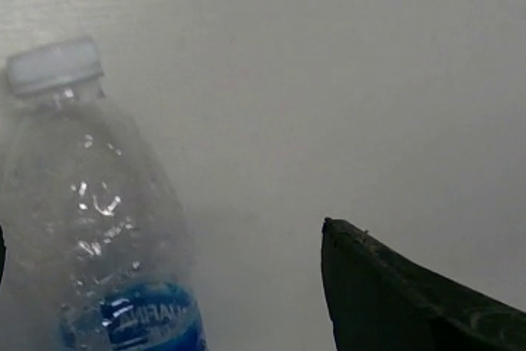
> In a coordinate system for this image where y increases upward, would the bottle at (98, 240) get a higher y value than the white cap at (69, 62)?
No
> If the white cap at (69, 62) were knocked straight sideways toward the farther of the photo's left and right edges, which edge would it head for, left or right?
Right
